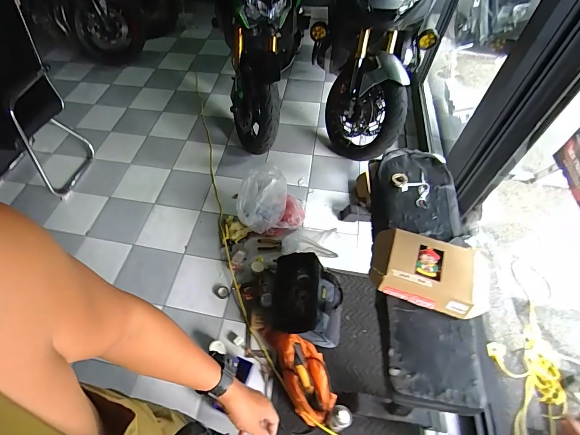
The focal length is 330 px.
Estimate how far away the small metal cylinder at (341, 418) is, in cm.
120.5
